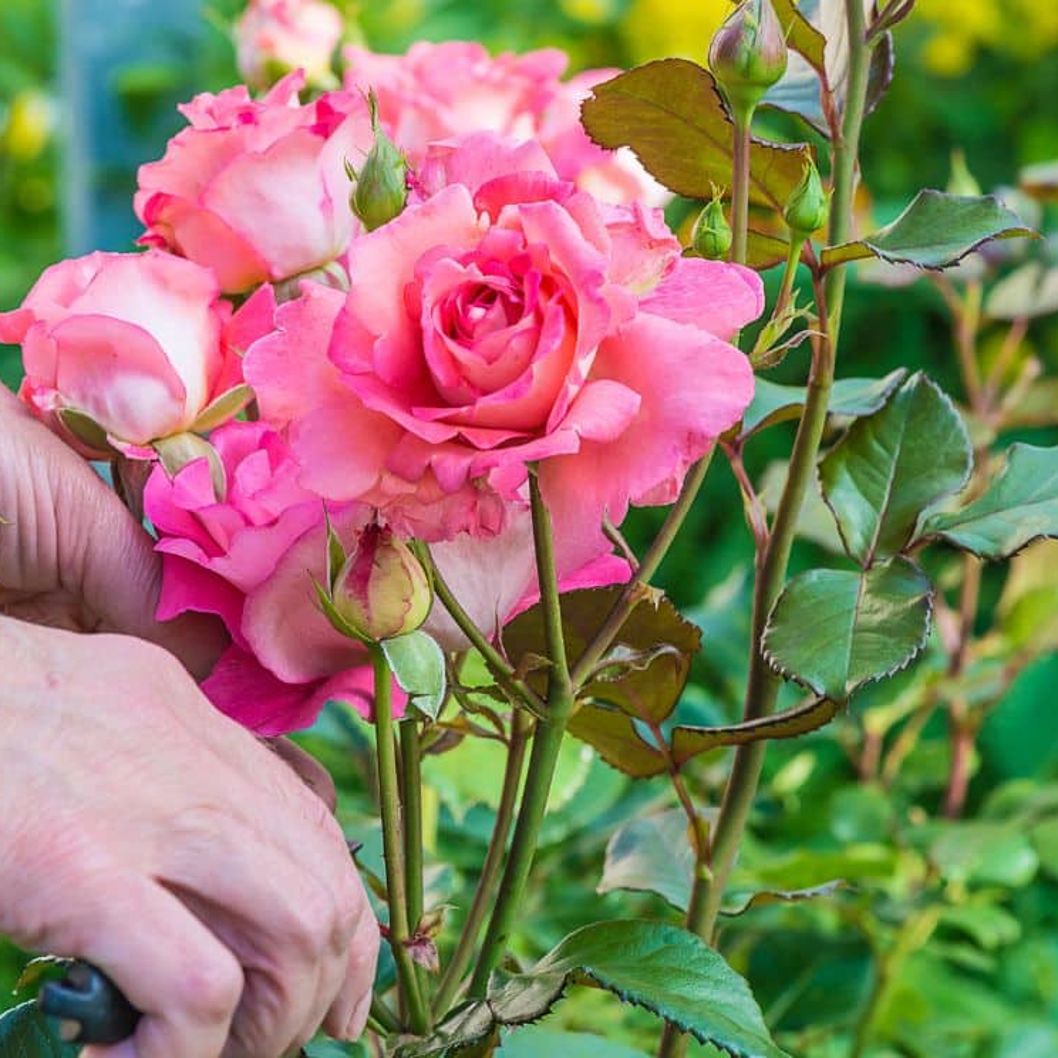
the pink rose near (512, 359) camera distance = 55.3 cm.
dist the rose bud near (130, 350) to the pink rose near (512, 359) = 11.0 cm.
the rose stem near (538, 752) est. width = 0.6 cm.
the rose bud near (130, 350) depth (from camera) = 62.5 cm.
